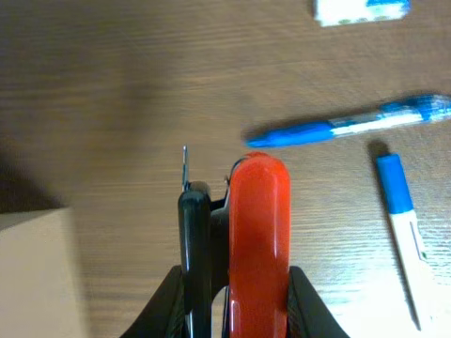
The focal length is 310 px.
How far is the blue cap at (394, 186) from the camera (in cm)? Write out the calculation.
Actual span ≈ 3.8 cm
Edge pixels: (387, 156), (401, 212)
Span in the image = √((401 - 387)² + (212 - 156)²) = 58 px
Distance from the camera = focal length · actual span / span in the image = 310 · 3.8 / 58 = 20.3 cm
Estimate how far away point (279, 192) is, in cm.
8.0
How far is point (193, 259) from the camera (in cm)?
8.3
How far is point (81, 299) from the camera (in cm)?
24.2
